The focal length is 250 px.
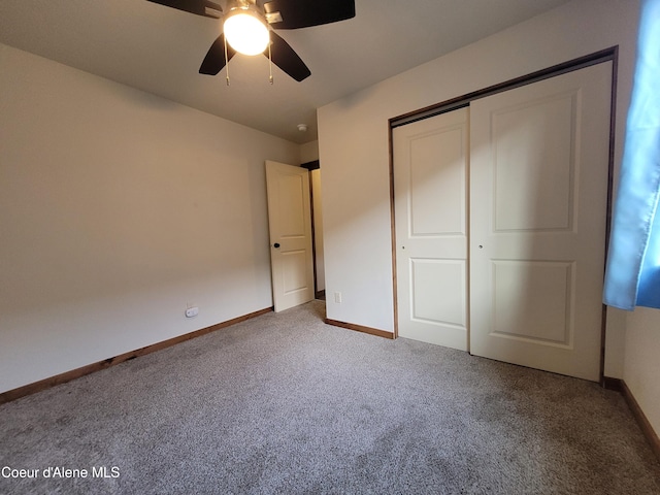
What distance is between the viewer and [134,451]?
4.09 feet

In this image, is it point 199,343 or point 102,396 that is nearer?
point 102,396

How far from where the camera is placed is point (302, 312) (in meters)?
3.31

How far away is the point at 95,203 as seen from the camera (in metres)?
2.05

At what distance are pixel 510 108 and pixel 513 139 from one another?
0.22 m

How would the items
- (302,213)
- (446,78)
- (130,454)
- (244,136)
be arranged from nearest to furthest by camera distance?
(130,454) < (446,78) < (244,136) < (302,213)

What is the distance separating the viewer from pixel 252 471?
3.64 feet

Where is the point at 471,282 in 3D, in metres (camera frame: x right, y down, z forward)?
(1.13, 0.27, 1.98)

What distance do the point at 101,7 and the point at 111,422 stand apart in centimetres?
243

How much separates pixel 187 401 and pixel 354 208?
204 centimetres

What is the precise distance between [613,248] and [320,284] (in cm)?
369

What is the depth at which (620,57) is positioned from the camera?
1418 mm

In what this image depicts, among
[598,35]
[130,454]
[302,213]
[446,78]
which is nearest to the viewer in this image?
[130,454]

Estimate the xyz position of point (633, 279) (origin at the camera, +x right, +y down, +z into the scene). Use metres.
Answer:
(1.16, 0.12, 0.95)

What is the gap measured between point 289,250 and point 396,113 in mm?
2165

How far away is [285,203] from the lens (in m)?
3.49

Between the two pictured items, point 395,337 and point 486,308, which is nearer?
point 486,308

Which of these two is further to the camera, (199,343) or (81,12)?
(199,343)

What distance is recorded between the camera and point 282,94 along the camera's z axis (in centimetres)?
242

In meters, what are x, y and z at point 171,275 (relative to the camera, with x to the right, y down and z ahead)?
(-1.60, 0.29, 2.51)

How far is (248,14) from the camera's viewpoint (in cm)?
120

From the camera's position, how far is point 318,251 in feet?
14.1

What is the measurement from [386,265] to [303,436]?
59.9 inches
